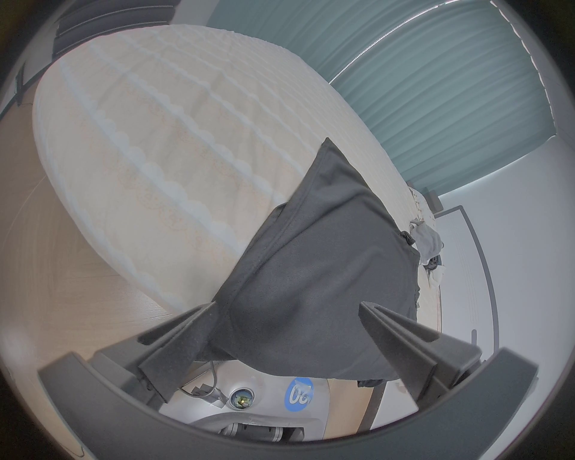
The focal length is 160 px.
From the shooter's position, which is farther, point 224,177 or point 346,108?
point 346,108

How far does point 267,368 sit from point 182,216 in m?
0.165

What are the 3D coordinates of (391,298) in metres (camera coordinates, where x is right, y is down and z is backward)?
(0.246, 0.160, -0.305)

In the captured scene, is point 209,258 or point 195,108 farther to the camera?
point 195,108

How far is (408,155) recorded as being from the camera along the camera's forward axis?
1.284m

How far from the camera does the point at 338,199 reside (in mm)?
252

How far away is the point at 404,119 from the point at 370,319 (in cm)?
183.2

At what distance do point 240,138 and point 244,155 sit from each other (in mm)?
31

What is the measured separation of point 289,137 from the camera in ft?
0.806

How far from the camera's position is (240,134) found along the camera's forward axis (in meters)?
0.184

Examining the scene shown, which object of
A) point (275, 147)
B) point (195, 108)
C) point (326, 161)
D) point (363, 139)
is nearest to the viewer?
point (195, 108)

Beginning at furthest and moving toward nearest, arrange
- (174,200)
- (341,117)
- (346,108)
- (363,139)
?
(346,108)
(363,139)
(341,117)
(174,200)

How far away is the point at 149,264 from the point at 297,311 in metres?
0.144

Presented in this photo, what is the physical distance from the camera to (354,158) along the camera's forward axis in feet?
1.398

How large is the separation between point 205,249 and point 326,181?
8.39 inches

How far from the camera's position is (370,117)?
118.9 cm

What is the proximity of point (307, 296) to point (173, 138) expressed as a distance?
22.5cm

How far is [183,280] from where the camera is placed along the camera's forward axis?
0.354 ft

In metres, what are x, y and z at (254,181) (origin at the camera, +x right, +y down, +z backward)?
(-0.038, -0.056, -0.173)

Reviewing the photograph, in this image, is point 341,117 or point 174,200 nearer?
point 174,200

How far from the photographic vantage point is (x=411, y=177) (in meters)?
1.442

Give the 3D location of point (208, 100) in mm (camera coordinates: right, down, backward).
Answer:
(-111, -185, -165)

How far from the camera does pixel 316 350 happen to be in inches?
6.07
